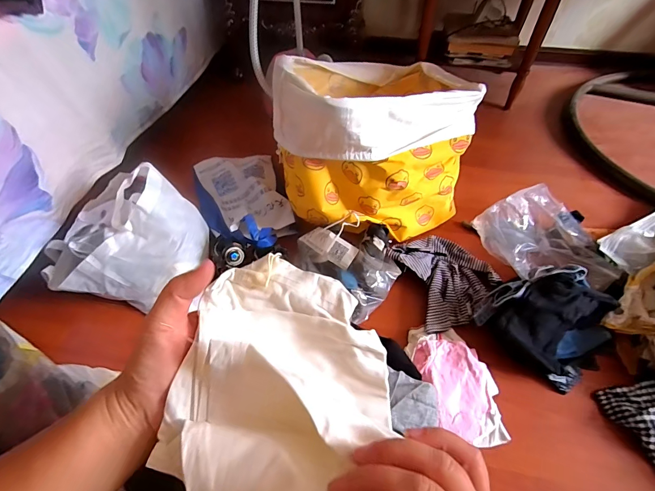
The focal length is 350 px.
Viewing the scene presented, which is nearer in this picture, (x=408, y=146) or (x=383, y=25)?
(x=408, y=146)

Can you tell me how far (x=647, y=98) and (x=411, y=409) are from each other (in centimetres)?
203.7

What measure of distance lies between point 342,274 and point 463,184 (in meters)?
0.64

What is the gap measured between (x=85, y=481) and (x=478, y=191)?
1.22m

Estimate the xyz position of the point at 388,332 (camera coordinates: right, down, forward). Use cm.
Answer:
(15.0, 21.4, 86.1)

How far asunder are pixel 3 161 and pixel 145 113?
0.52 meters

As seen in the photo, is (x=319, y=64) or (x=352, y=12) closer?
(x=319, y=64)

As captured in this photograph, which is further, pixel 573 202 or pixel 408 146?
pixel 573 202

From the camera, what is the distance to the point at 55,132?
2.841 ft

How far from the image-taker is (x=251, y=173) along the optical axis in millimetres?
1091

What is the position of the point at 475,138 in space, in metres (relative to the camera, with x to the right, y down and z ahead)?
(0.603, -0.434, 1.429)

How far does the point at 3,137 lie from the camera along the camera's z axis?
0.75 metres

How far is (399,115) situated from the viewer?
2.640 feet

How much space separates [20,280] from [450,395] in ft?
3.31

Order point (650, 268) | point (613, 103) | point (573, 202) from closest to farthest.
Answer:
point (650, 268) < point (573, 202) < point (613, 103)

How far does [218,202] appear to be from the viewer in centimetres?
108.4

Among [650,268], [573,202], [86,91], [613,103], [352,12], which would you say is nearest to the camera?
[650,268]

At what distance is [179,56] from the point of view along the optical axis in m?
1.34

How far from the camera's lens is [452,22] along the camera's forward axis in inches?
62.43

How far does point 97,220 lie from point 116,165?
25.4 centimetres

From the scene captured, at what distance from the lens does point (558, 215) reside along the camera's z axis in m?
1.00

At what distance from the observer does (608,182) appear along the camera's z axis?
1.23 m

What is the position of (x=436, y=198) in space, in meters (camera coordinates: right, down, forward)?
(0.312, -0.135, 1.003)
